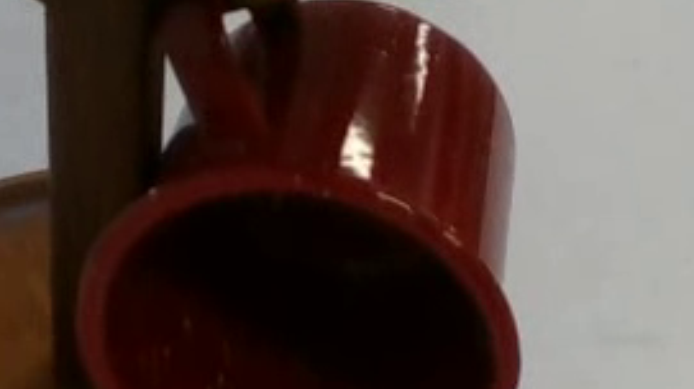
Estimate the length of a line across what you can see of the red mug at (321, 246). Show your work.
Actual span ≈ 7.8 cm
Edge pixels: (145, 197), (502, 297)
Span in pixels = √((502 − 145)² + (297 − 197)²) = 371 px
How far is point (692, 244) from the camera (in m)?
0.509
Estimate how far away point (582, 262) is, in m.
0.499
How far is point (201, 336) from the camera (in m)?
0.401
